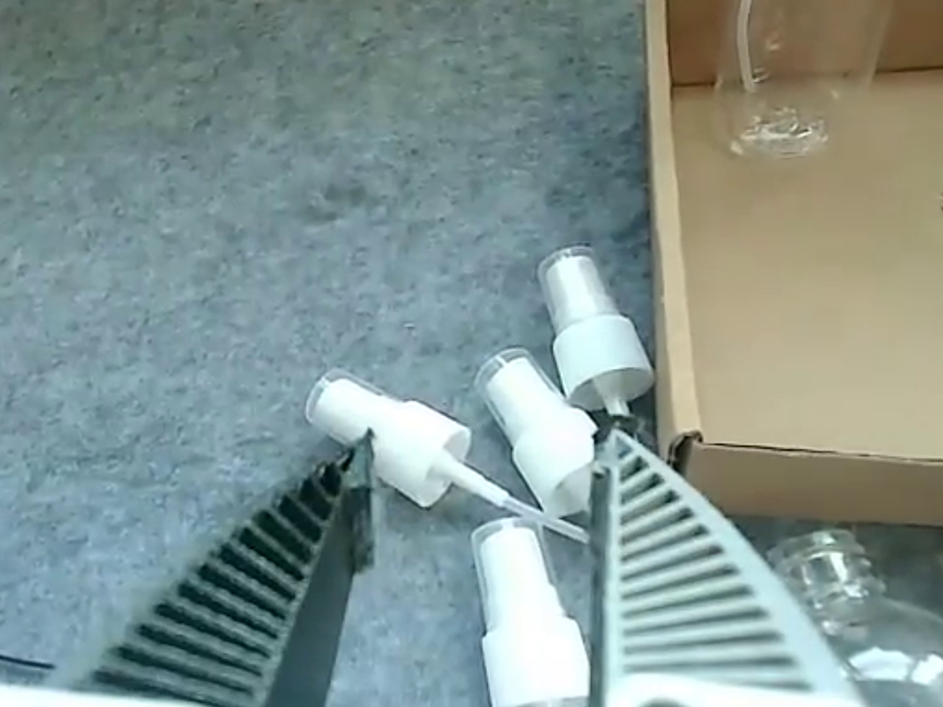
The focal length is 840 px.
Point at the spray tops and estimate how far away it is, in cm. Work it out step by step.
Position in the image: (537, 433)
Endpoints: (512, 449), (577, 408)
Apparent size = √((577 − 512)² + (449 − 408)²) = 77 px
Real size ≈ 1.9 cm
Depth = focal length × real size ÷ apparent size = 840 × 1.9 ÷ 77 = 20.7 cm
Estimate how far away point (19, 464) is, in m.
0.252
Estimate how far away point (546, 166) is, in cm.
27.3
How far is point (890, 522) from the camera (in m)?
0.192
